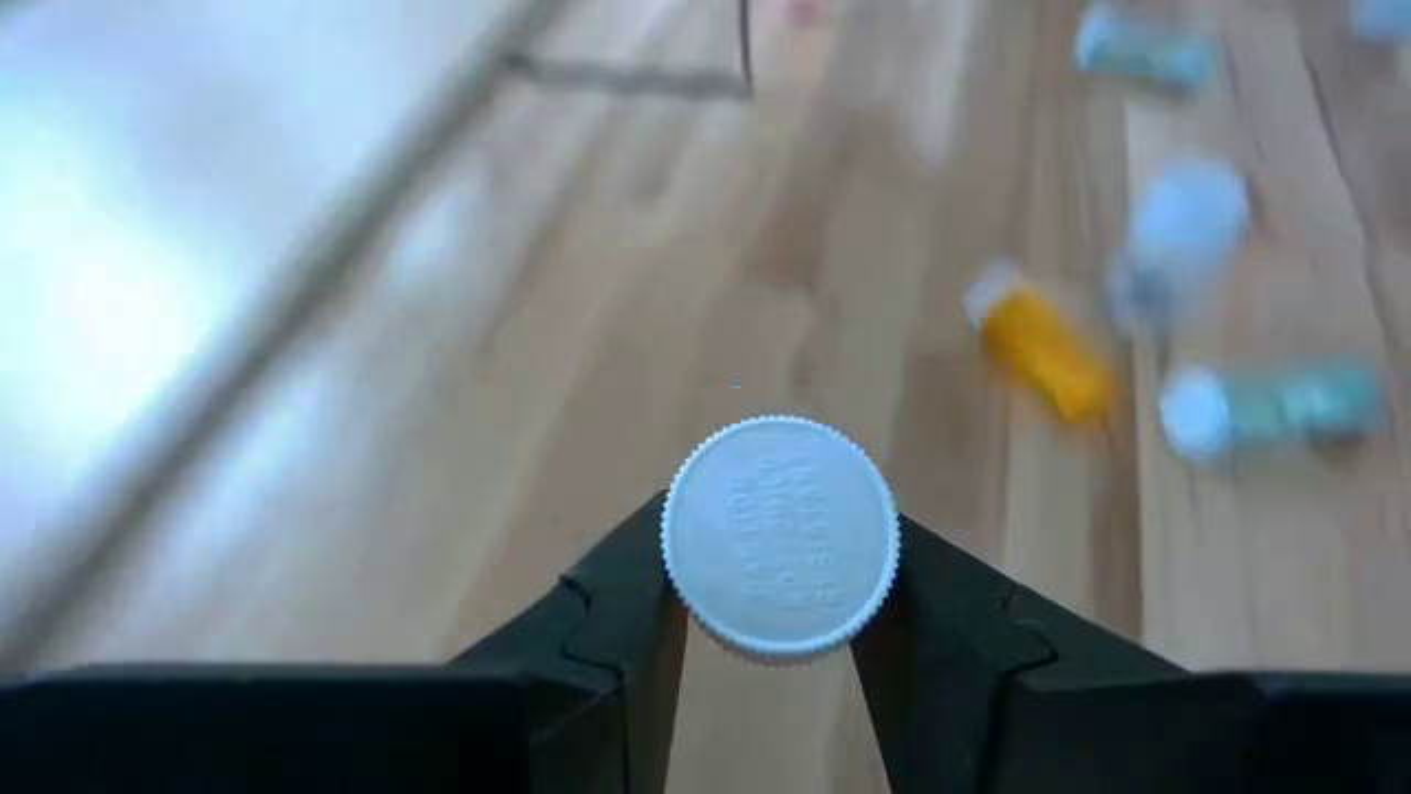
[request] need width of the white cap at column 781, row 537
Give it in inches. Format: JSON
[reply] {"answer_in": 1.0}
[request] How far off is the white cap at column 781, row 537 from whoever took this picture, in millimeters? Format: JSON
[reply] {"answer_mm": 77}
